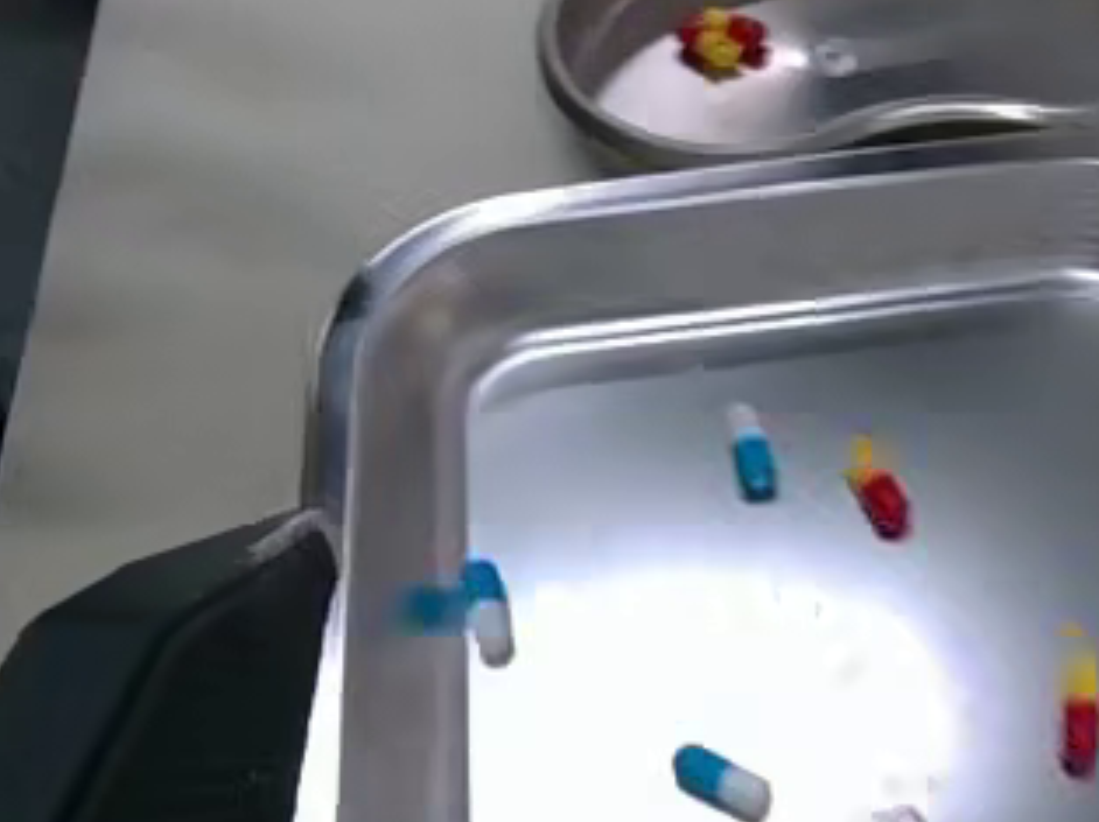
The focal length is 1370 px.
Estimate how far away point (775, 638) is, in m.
0.270
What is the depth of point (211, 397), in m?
0.312
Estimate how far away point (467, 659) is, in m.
0.269
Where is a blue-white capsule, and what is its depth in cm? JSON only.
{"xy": [708, 774], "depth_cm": 25.1}
